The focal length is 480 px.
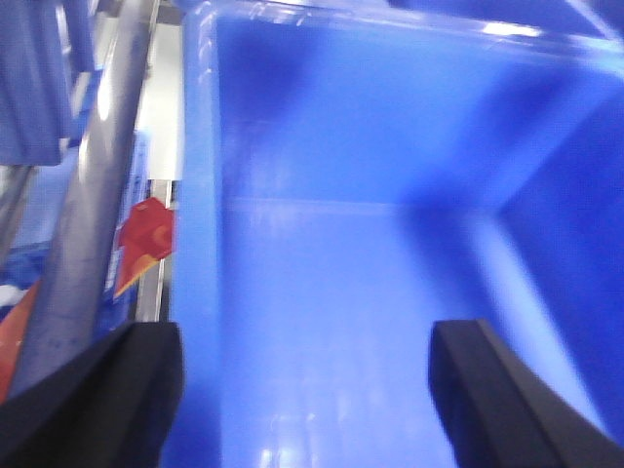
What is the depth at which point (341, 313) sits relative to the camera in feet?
1.235

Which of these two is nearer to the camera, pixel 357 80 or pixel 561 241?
pixel 357 80

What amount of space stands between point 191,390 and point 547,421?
4.57 inches

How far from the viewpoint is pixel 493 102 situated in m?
0.372

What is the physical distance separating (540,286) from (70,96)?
426mm

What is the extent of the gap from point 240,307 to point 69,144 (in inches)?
7.86

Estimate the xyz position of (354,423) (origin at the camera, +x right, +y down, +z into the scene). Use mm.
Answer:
(36, 140, 322)

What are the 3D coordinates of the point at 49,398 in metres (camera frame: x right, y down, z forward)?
(-0.041, 0.030, 0.079)

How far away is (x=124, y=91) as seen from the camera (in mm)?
435

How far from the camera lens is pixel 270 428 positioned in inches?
12.29

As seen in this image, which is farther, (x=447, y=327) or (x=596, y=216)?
(x=596, y=216)

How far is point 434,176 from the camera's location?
1.414 ft

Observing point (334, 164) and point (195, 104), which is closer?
point (195, 104)

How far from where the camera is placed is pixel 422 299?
39.9 cm

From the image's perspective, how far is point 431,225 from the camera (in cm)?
45.5

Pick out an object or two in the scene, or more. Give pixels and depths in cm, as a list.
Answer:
- metal post (98, 195): 37.8 cm

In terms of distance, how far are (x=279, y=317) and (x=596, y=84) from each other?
300mm

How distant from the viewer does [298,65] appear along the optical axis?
0.326 m
